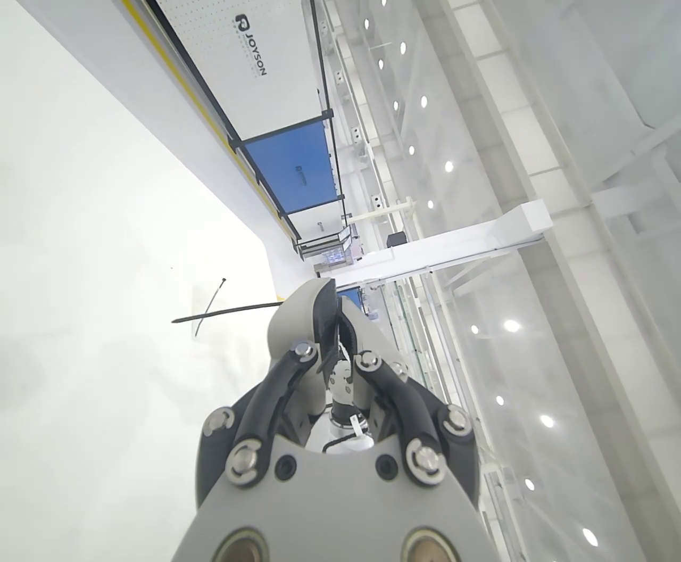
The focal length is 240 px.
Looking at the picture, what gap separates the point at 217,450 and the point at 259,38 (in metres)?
1.888

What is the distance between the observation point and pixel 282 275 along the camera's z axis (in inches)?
84.12

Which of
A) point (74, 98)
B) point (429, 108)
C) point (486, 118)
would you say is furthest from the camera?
point (429, 108)

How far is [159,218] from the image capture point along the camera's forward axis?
330 millimetres

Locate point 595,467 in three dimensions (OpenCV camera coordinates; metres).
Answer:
(2.858, 1.970, 2.593)

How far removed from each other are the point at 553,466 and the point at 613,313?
2125mm

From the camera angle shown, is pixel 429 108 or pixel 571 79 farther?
pixel 429 108

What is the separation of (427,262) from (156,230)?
10.352 feet

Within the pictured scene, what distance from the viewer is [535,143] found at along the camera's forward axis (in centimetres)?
285.1

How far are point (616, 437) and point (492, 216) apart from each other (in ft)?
8.886

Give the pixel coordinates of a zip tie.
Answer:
[233, 311]

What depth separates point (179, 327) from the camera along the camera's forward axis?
12.65 inches

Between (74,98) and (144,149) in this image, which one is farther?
(144,149)

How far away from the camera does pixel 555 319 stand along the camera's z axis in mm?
2809

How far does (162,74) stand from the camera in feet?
4.038

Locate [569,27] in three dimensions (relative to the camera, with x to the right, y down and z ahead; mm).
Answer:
(2405, -2680, 2450)

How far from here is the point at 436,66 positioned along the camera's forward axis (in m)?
3.494

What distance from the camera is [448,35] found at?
3326 millimetres
